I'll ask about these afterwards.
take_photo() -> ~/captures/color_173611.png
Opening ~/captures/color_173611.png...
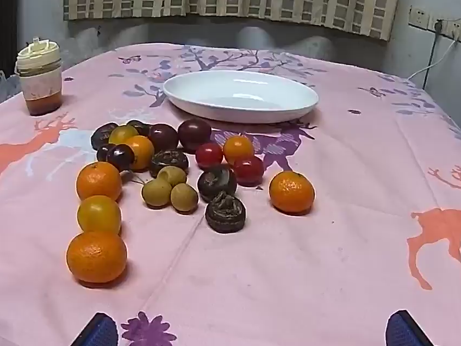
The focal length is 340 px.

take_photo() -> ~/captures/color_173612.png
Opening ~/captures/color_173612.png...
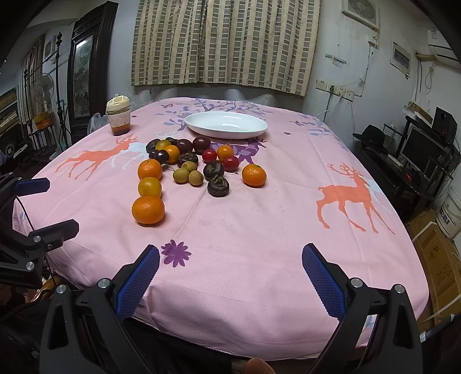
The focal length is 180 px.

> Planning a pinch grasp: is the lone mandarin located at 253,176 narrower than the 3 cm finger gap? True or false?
False.
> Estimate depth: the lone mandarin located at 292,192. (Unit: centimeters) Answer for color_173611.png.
30.0 cm.
